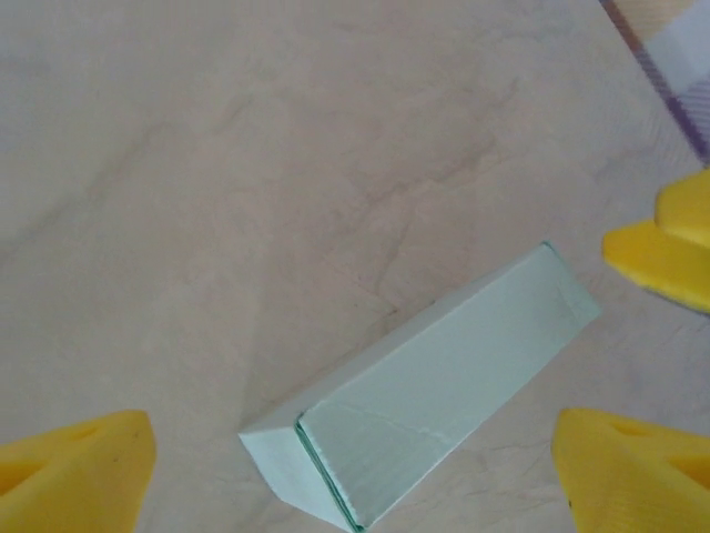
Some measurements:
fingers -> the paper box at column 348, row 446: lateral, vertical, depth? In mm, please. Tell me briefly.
Move 1 millimetre to the left, 40 millimetres down and 32 millimetres forward.

